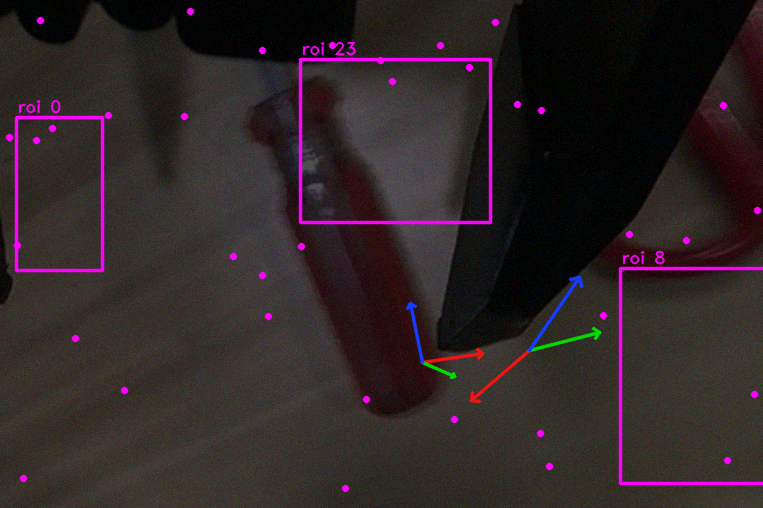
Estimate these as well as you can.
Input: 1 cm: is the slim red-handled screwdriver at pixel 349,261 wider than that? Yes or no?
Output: yes
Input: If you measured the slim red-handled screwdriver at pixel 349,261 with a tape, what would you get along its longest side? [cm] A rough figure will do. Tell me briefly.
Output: I'd guess 9 cm.
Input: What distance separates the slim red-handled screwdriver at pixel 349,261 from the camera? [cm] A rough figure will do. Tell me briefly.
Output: The slim red-handled screwdriver at pixel 349,261 sits about 19 cm away.
